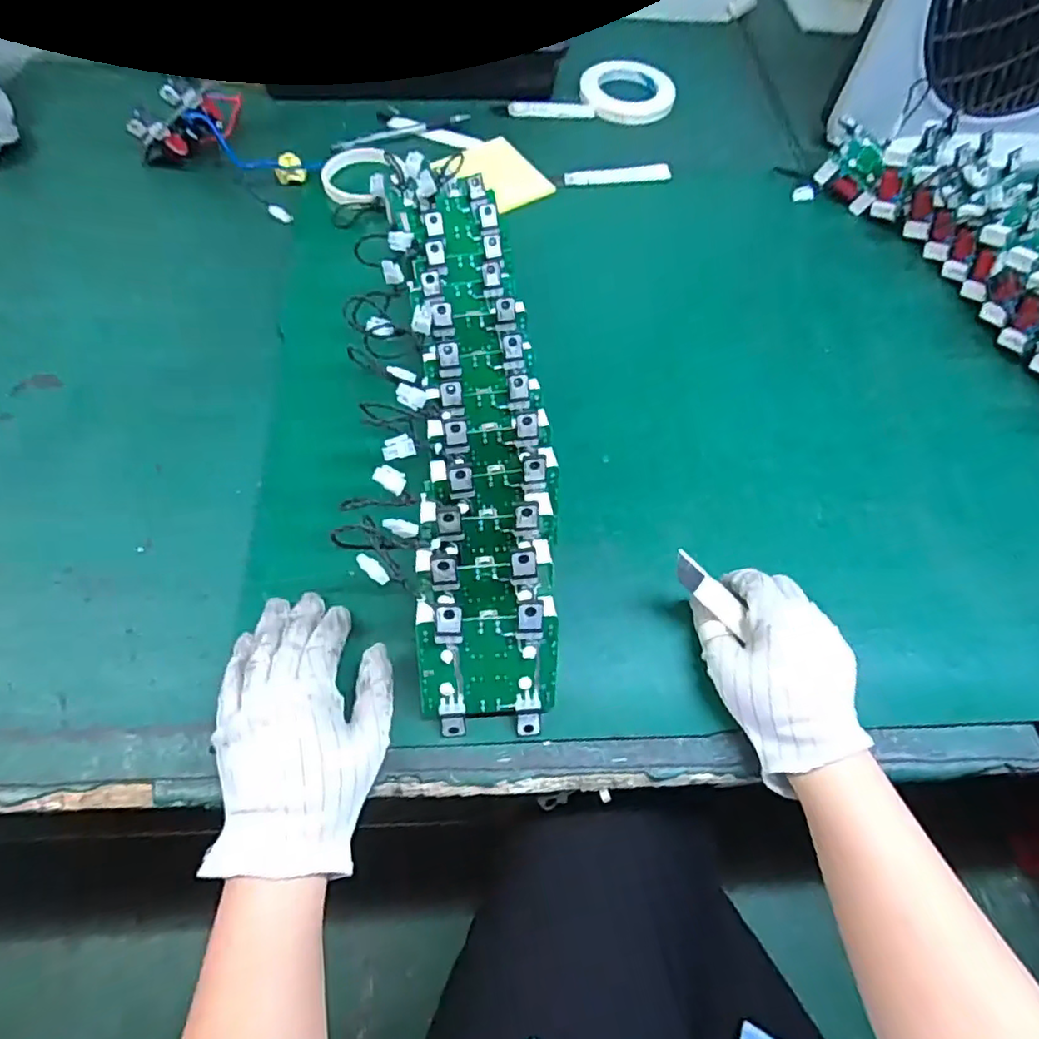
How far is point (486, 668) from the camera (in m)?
0.370
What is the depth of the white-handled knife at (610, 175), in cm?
69.5
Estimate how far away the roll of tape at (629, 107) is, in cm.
77.5
